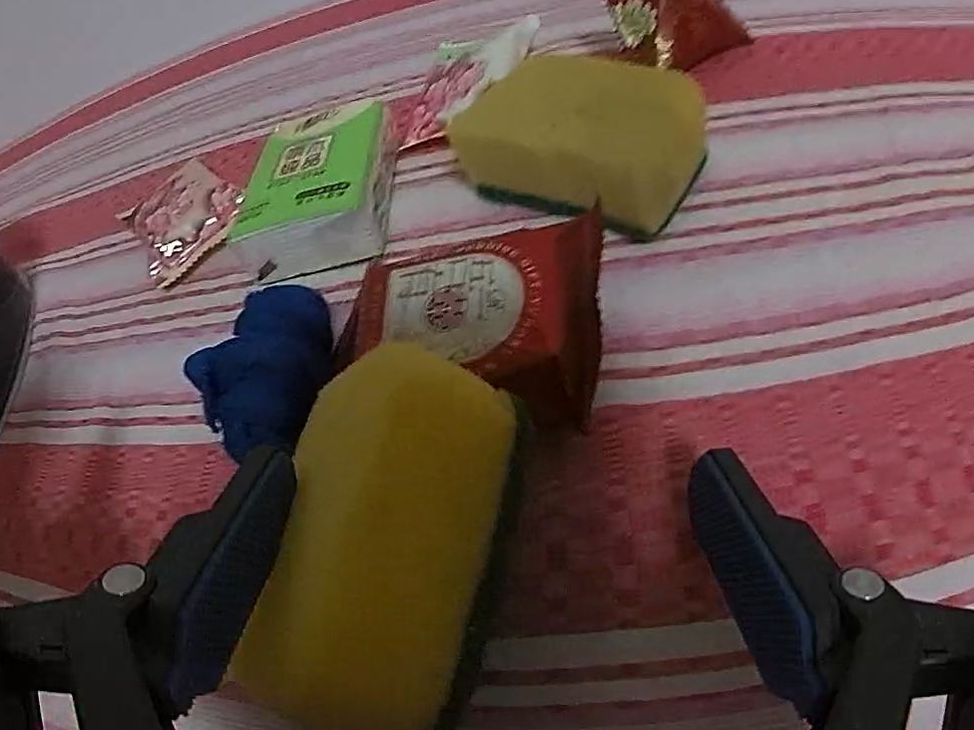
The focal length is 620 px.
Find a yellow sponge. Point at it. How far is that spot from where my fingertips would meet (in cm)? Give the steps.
Where the fingertips would meet: pixel (494, 476), depth ≈ 12.9 cm
Yellow sponge: pixel (574, 133), depth ≈ 17.5 cm
Forward = object depth - fingertip depth = 17.5 - 12.9 = 4.6 cm
Right of the fingertips ≈ 2.4 cm
Down from the fingertips ≈ -8.7 cm
Straight-line distance = √(forward² + right² + down²) = √(4.6² + 2.4² + (-8.7)²) = 10.1 cm
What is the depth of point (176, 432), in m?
0.185
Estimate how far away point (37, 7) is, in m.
0.346
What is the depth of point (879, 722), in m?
0.049
